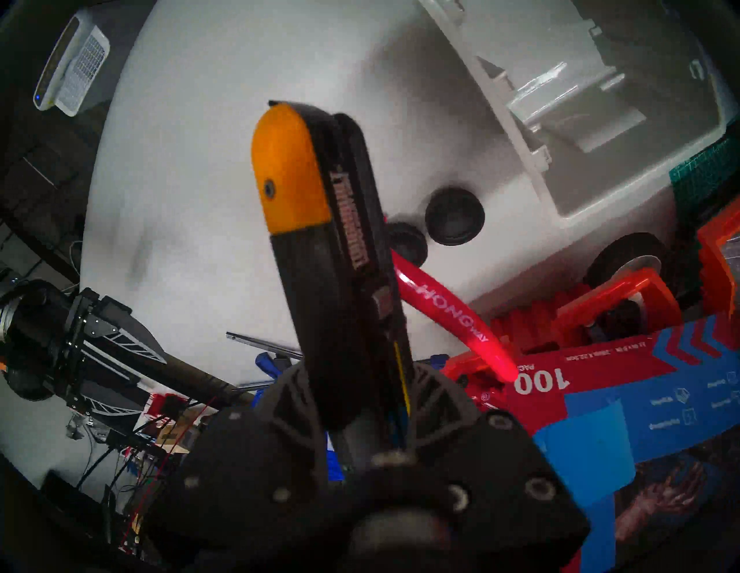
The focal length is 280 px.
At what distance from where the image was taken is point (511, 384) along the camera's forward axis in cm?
19.7

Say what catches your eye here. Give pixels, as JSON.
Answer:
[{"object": "red handle", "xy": [445, 316]}]

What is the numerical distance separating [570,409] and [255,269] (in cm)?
36.5

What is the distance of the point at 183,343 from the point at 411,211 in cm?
50.4

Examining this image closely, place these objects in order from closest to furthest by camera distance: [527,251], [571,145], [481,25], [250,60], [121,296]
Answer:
1. [481,25]
2. [250,60]
3. [571,145]
4. [527,251]
5. [121,296]

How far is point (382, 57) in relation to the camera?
0.201 m

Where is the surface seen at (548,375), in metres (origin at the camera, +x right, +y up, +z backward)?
(0.127, -0.062, -0.187)

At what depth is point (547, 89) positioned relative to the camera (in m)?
0.202

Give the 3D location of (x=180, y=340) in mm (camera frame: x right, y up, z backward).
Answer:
(-367, -102, -510)

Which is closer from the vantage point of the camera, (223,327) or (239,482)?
(239,482)

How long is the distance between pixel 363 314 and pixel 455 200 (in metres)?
0.209

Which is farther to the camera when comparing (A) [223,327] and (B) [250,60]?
(A) [223,327]

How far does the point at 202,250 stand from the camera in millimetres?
352

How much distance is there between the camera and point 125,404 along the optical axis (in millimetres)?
278

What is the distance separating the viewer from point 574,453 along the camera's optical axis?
0.144 m

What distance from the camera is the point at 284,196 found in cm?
7.2

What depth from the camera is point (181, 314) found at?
45.3 cm

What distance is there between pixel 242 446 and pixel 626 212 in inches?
15.75
